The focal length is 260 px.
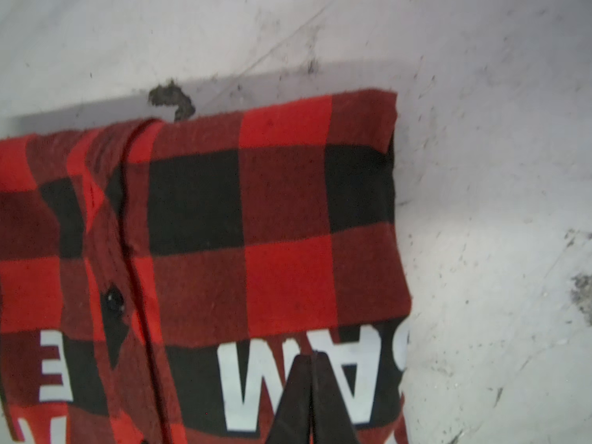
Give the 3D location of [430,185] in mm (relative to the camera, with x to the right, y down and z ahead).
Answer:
(74, -19, 142)

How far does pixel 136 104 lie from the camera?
172 mm

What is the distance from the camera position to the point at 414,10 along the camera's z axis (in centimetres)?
13.2

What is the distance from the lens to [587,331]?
0.14m

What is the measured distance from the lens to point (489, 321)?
0.15 metres

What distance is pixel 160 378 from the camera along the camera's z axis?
14.9 cm

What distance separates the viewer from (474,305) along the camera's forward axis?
0.479 feet

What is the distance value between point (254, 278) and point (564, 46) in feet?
0.60

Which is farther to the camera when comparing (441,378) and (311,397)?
(441,378)

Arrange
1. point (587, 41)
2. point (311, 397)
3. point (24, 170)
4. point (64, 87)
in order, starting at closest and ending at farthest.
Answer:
1. point (311, 397)
2. point (587, 41)
3. point (24, 170)
4. point (64, 87)

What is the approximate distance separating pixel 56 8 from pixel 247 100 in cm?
13.9

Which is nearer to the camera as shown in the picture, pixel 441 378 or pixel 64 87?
pixel 441 378

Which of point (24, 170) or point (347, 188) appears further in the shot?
point (24, 170)

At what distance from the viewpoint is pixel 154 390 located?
5.95 inches

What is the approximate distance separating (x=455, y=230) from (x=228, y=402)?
0.15 m

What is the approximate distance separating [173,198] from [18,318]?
138 mm

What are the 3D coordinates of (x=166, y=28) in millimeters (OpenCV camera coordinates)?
(-77, -109, 161)

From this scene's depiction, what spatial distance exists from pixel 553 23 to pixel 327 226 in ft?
0.47

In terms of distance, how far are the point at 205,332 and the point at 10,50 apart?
22.3 cm

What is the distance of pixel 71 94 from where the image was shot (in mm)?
181

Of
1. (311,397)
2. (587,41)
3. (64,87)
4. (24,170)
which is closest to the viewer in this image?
(311,397)

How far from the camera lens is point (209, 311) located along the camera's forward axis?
0.14 meters

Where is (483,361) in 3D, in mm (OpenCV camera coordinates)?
(108, 75, 149)
